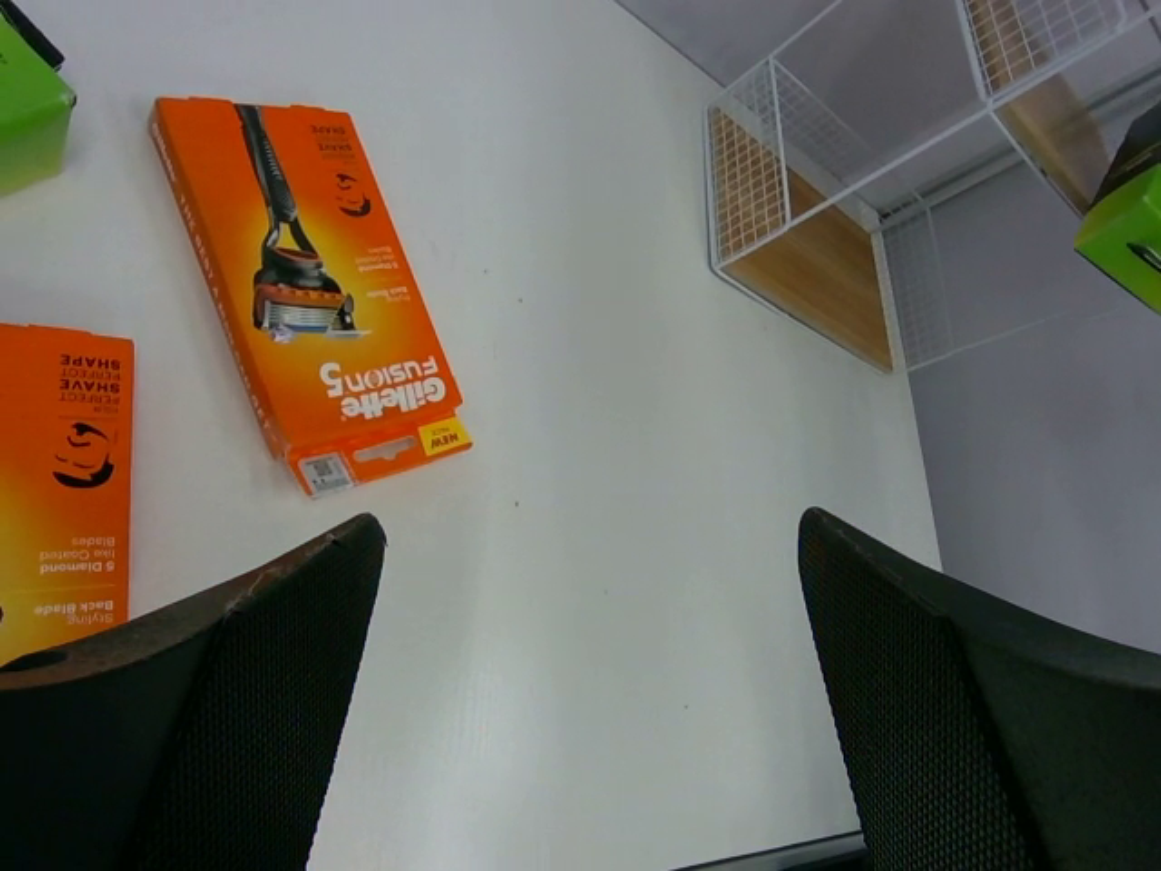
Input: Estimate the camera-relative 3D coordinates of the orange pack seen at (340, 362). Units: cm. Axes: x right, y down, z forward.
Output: (-12.3, -3.7, 34.6)
